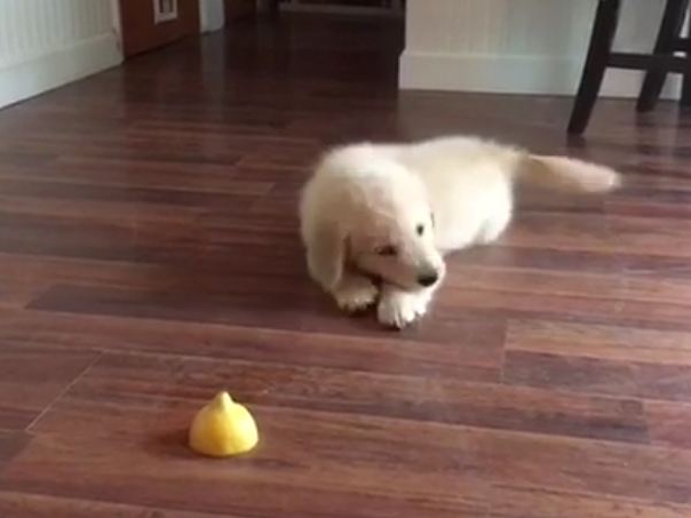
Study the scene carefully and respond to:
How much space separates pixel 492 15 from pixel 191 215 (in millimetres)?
1678

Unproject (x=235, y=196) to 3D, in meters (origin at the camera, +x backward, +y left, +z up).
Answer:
(-2.02, 0.22, 0.13)

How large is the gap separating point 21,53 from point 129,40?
0.80 metres

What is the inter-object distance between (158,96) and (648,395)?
2171mm

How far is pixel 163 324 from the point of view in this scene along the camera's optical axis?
1.40 meters

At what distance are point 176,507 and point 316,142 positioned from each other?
161cm

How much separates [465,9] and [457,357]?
7.07ft

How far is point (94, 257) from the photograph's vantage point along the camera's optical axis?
1662mm

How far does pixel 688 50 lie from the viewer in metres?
2.83

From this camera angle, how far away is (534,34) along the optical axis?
10.5ft

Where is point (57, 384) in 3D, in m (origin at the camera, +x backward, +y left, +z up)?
(-1.23, 0.35, -0.15)

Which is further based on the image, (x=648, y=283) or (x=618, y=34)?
(x=618, y=34)

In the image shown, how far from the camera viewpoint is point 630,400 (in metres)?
1.19

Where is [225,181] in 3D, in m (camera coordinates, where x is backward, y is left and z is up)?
(-2.13, 0.25, 0.16)

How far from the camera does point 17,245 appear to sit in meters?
1.72

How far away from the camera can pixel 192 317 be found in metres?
1.43

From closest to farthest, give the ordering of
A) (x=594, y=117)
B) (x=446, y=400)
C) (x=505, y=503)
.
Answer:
(x=505, y=503) → (x=446, y=400) → (x=594, y=117)

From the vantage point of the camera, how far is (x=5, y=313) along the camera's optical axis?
144 cm

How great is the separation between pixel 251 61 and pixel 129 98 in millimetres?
880

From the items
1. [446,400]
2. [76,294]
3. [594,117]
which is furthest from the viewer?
[594,117]

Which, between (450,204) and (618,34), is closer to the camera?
(450,204)

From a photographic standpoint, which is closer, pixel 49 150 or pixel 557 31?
pixel 49 150

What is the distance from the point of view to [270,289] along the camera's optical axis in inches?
60.5
